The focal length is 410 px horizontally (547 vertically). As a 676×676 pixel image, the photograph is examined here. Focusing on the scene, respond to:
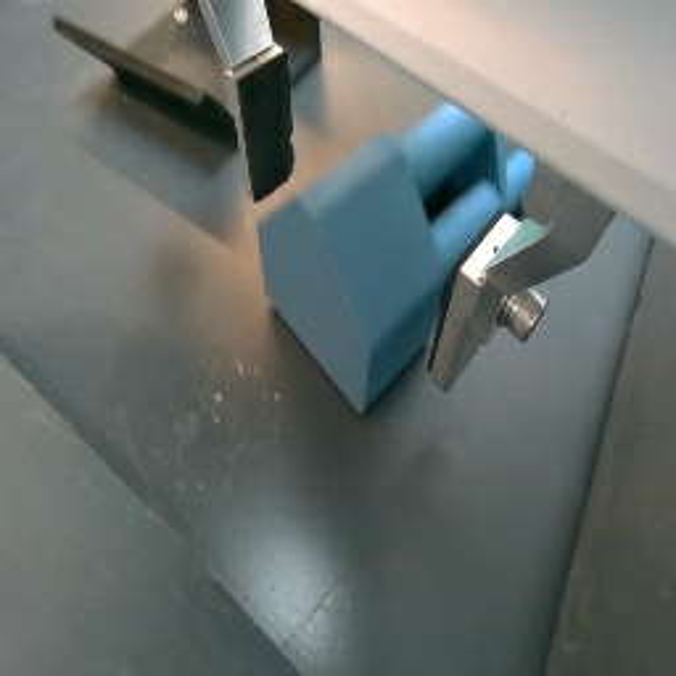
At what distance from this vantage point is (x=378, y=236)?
137 millimetres

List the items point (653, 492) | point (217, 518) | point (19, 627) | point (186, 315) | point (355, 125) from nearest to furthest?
point (19, 627)
point (653, 492)
point (217, 518)
point (186, 315)
point (355, 125)

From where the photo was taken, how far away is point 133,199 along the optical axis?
0.225m

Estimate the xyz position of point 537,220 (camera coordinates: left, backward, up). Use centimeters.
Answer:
(-4.9, -9.7, 2.1)

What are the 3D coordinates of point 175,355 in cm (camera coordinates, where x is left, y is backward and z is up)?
(6.8, -18.0, -0.6)

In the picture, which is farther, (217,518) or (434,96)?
(434,96)

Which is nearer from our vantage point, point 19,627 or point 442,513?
point 19,627

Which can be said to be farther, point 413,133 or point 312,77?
point 312,77

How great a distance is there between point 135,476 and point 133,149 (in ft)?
0.519

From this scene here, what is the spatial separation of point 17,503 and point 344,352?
4.25 inches

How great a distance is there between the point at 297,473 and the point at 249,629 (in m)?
0.044

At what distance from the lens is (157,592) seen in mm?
119

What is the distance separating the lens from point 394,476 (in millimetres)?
152

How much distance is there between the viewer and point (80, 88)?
0.275 m

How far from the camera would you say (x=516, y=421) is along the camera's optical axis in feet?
0.523

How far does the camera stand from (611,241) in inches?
7.73

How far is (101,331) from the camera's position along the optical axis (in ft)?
0.614

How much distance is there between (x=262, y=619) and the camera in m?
0.134

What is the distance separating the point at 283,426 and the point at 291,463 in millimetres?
12

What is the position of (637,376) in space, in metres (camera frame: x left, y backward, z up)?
(-0.113, -0.150, -0.011)

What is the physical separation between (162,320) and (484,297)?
0.141m

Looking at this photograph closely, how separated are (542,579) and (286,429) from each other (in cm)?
9.7

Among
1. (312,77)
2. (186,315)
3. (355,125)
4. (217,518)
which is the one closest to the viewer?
(217,518)
